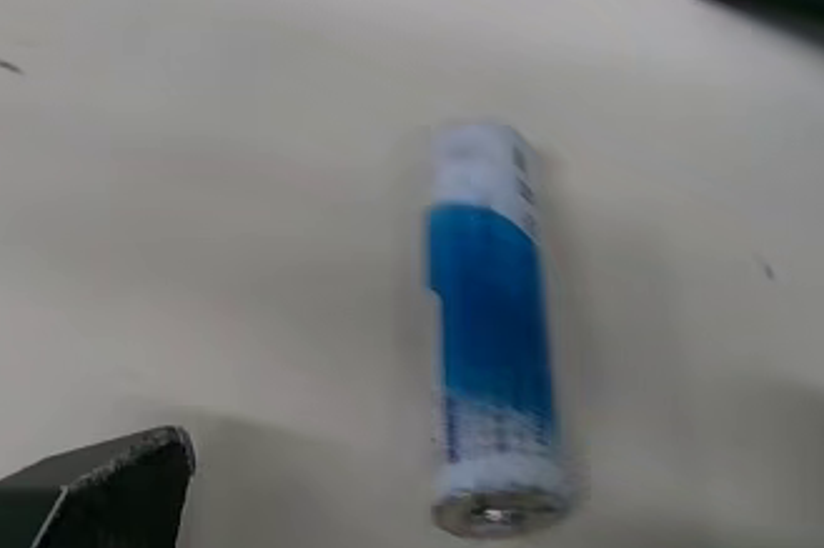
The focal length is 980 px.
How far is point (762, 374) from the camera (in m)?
0.109
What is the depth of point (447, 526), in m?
0.100
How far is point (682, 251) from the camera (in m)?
0.117
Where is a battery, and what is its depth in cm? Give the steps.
Position in the image: (499, 479)
Endpoints: (438, 332), (546, 328)
Size in the image = sqrt((546 - 438)^2 + (332 - 328)^2) = 108 px
Physical size ≈ 1.1 cm
Distance = focal length * physical size / size in the image = 980 * 1.1 / 108 = 10.0 cm
